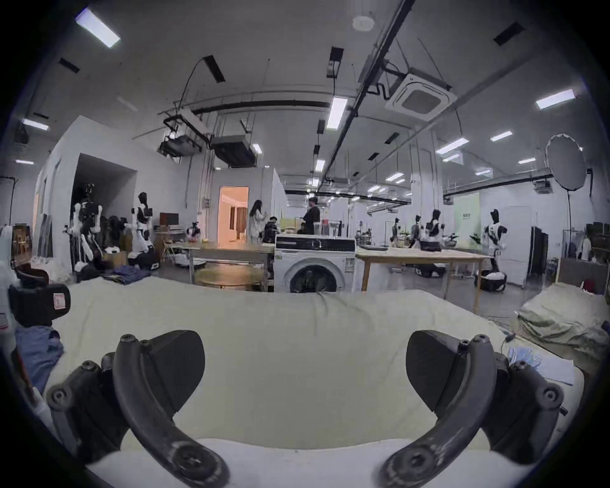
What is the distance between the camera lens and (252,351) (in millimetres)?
398

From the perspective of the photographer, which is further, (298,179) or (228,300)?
(298,179)

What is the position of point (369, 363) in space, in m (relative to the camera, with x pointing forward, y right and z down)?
(0.359, 0.158, 0.290)

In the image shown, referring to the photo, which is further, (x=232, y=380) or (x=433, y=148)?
(x=433, y=148)

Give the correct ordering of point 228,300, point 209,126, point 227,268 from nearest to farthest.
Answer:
point 228,300 → point 227,268 → point 209,126

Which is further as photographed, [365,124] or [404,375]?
[365,124]

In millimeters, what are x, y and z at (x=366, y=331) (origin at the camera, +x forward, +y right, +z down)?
(513, 198, 278)

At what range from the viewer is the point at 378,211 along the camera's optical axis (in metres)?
7.704

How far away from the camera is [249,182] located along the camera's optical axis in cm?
601.0

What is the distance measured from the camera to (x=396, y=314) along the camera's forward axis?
624 millimetres

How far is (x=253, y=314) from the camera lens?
0.617 metres

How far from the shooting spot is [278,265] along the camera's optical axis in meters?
1.268

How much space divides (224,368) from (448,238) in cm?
462.5

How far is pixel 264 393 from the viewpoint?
26.4cm

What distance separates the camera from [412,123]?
4.979m

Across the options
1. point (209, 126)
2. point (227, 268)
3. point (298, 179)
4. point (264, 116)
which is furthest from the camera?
point (298, 179)

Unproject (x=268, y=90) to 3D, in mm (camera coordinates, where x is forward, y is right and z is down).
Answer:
(3287, -886, -3720)

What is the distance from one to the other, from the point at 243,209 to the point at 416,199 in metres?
6.606

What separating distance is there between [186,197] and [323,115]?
18.593ft

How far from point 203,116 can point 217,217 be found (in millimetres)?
3820

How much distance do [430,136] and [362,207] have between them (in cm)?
440.0

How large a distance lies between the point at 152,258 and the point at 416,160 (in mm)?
8469

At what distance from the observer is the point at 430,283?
3037 mm
